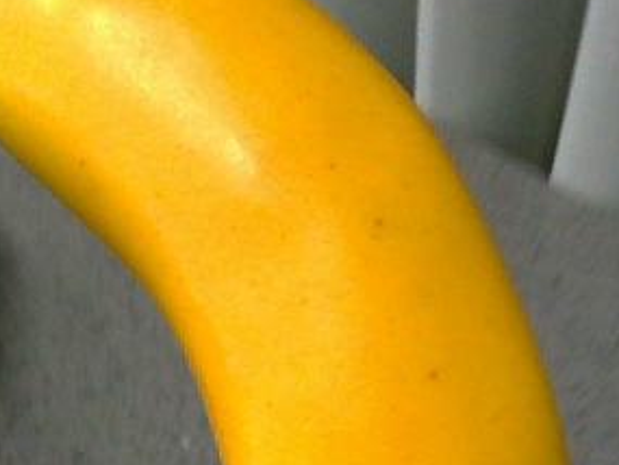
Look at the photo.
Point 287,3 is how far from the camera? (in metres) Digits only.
0.094
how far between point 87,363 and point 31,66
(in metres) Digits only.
0.239
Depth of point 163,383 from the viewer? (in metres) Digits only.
0.309
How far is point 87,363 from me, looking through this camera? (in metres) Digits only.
0.317
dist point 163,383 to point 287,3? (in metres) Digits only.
0.234
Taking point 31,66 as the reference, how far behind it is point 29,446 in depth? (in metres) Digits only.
0.201
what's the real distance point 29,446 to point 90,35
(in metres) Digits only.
0.237
